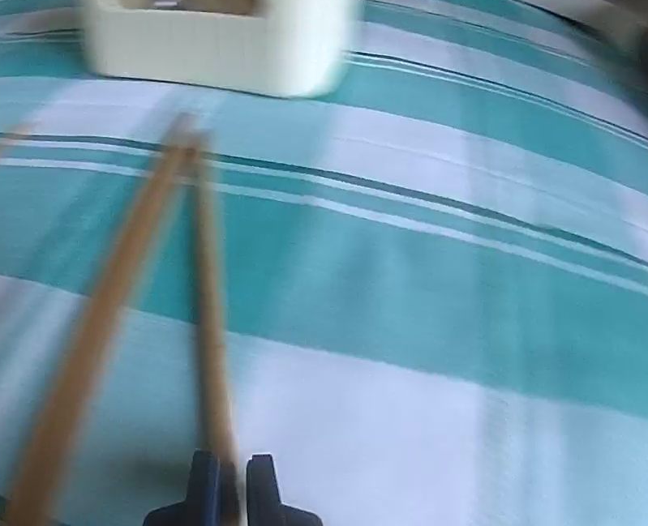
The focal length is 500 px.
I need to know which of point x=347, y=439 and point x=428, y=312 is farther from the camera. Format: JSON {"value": "point x=428, y=312"}
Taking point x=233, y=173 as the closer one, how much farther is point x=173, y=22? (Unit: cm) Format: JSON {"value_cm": 3.4}
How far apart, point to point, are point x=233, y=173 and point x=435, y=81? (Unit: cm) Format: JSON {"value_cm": 18.4}
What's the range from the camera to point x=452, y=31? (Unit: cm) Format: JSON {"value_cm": 43.3}
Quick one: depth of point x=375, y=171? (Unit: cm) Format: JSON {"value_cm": 23.4}
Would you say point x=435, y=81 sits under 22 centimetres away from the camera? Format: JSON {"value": false}
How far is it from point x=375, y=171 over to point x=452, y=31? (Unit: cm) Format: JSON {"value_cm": 28.7}
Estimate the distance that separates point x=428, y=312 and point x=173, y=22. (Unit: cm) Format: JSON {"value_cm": 21.0}
